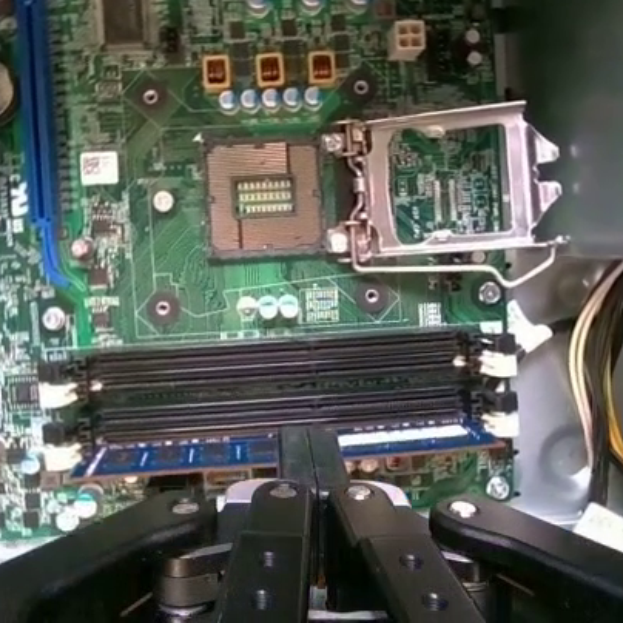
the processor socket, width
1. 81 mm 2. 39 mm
2
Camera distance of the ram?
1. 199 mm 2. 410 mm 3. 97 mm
1
